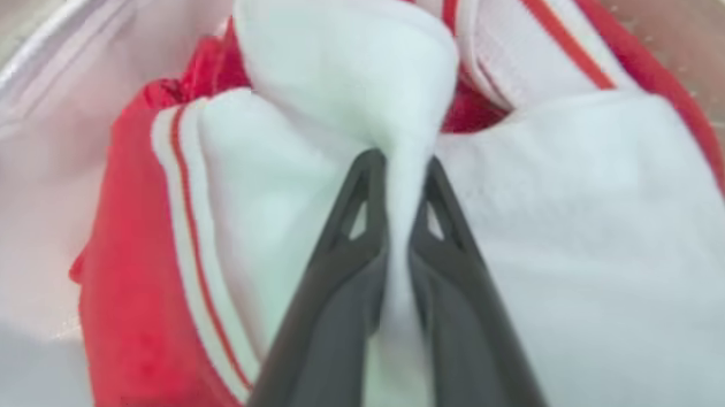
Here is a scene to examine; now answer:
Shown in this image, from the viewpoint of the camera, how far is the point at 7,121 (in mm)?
128

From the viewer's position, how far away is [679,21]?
0.434 ft

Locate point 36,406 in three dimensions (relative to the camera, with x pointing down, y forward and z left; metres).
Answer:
(0.059, 0.173, 0.095)

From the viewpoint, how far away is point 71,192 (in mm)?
156

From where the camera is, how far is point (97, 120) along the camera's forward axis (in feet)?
0.487

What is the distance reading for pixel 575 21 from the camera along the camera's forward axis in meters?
0.110

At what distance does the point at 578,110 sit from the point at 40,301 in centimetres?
15.3

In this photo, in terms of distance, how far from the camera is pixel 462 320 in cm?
7.3

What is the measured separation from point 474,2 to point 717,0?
6.1cm

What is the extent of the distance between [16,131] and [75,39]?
0.026 metres

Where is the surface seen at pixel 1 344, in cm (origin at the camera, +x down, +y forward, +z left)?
(3.9, 16.2, 9.9)

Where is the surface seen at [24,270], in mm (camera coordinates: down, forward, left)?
(18, 156, 91)

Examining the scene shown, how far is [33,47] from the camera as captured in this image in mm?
121

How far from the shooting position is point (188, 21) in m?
0.147

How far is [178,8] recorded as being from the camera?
14.3 cm
